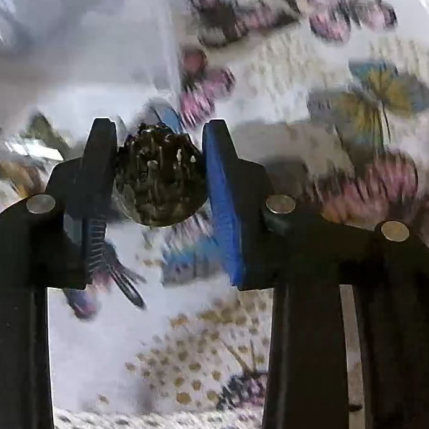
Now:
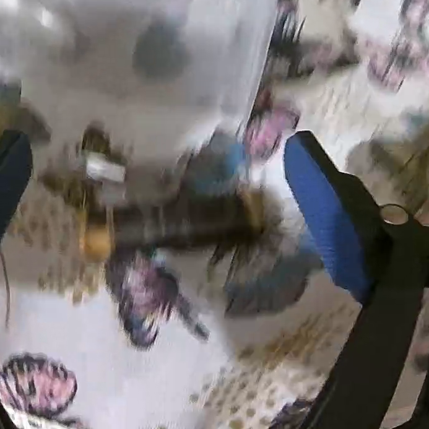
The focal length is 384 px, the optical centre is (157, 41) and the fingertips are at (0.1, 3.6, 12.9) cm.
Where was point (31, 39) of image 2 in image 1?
out of view
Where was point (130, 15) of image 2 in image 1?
[72, 8]
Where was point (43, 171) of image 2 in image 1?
out of view
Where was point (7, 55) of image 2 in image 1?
out of view
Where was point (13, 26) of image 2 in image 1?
out of view
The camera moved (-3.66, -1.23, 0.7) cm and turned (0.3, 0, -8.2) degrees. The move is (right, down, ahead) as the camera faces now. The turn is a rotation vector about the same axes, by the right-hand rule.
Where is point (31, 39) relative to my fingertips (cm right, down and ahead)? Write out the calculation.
In image 1: out of view, so can't triangulate
Estimated depth ≈ 20.4 cm
Right of the camera ≈ -7.0 cm
Down from the camera ≈ -0.1 cm
From the fingertips = (right, down, depth) - fingertips = (-7.0, -0.1, 20.4) - (0.1, 3.6, 12.9) = (-7.1, -3.7, 7.5) cm
Is that point where the fingertips would close? no
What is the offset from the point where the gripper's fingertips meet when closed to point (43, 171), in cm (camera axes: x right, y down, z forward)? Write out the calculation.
In image 1: out of view, so can't triangulate
Estimated depth ≈ 16.6 cm
Right of the camera ≈ -5.3 cm
Down from the camera ≈ 6.1 cm
From the fingertips = (right, down, depth) - fingertips = (-5.3, 6.1, 16.6) - (0.1, 3.6, 12.9) = (-5.4, 2.5, 3.7) cm
Is that point where the fingertips would close? no
